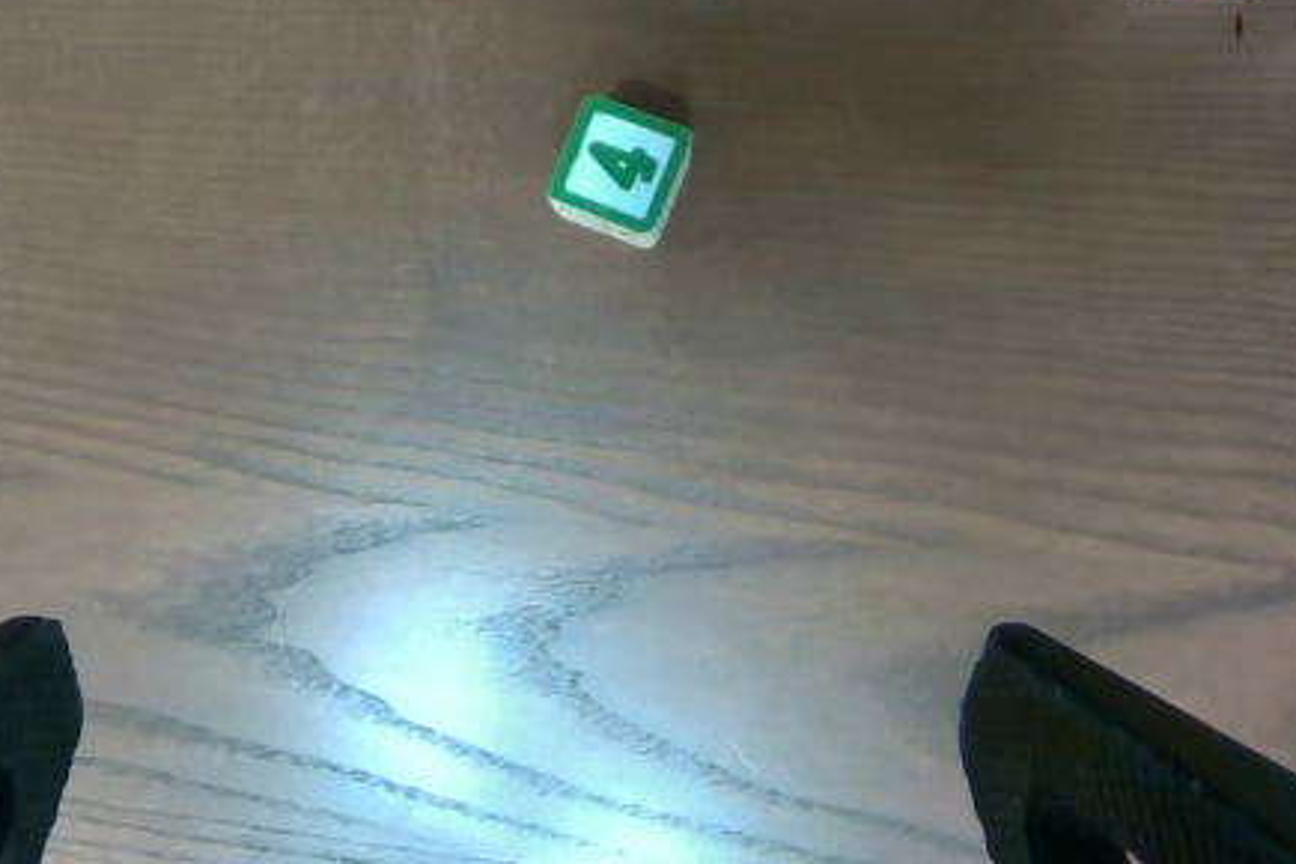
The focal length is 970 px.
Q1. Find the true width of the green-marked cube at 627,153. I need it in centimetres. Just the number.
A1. 3

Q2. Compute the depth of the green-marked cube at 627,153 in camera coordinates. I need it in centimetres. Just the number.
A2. 25

